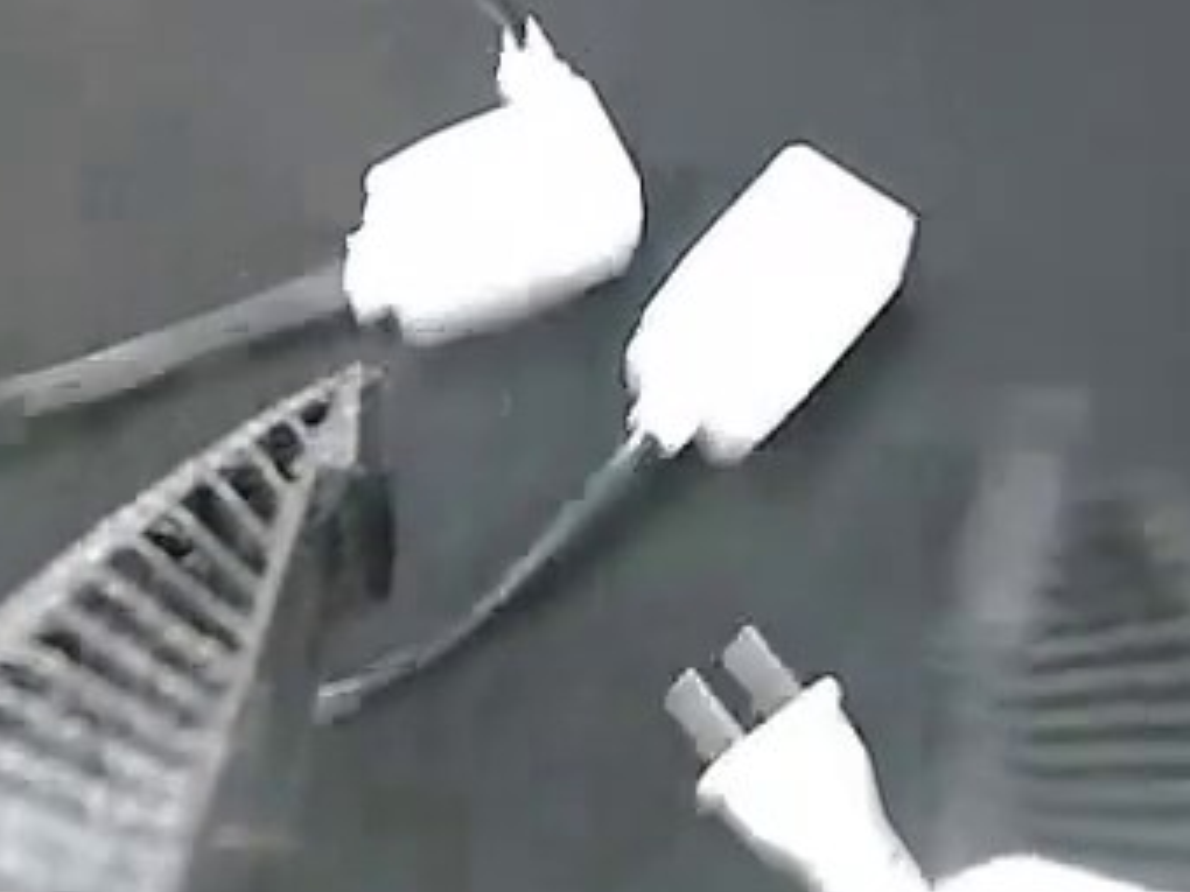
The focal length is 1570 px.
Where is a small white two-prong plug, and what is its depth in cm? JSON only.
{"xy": [789, 778], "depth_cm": 27.4}
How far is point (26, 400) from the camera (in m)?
0.33
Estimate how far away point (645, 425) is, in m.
0.31
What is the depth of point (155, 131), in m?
0.36
